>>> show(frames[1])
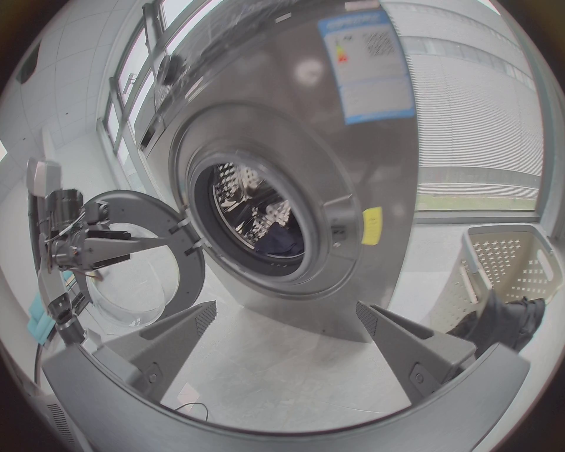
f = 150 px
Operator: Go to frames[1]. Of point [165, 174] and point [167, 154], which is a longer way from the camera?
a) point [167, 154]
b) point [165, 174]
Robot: b)
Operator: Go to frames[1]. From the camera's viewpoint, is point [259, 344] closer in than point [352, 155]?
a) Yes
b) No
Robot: b)
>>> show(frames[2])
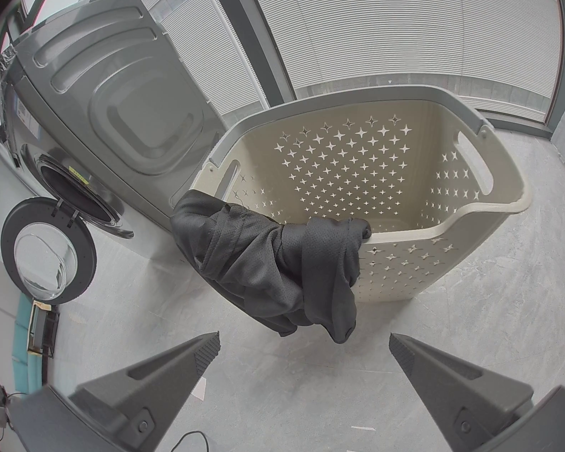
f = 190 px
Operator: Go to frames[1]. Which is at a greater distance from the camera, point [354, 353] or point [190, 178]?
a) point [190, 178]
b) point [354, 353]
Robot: b)
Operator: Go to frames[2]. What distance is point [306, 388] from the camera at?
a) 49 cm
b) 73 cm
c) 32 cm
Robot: c)
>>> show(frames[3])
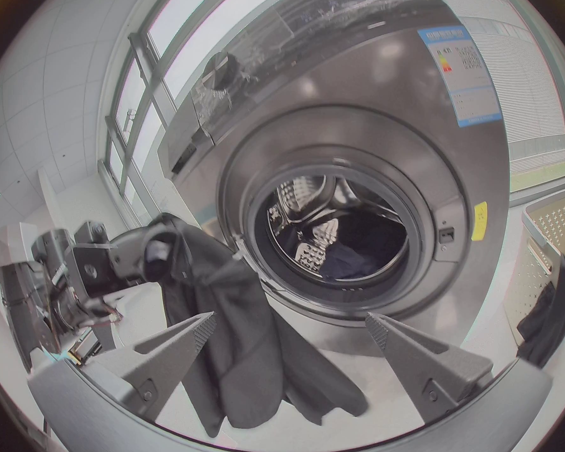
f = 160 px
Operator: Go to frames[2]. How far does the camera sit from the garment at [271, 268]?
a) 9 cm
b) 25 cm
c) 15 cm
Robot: c)
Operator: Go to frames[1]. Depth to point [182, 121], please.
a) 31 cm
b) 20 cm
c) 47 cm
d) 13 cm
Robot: b)
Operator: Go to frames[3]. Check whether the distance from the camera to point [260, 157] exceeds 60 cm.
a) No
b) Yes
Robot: a)
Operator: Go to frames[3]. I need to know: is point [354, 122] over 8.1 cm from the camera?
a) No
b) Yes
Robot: b)
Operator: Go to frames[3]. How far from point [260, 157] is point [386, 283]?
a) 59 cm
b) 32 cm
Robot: b)
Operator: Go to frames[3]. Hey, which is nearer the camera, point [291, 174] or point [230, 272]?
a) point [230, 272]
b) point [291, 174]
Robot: b)
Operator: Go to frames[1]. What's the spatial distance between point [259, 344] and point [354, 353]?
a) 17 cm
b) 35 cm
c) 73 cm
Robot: b)
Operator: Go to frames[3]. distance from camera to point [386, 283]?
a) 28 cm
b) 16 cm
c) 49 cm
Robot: a)
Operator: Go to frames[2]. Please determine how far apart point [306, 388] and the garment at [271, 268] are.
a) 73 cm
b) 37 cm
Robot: b)
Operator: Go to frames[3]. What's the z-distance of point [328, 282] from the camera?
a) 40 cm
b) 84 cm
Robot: a)
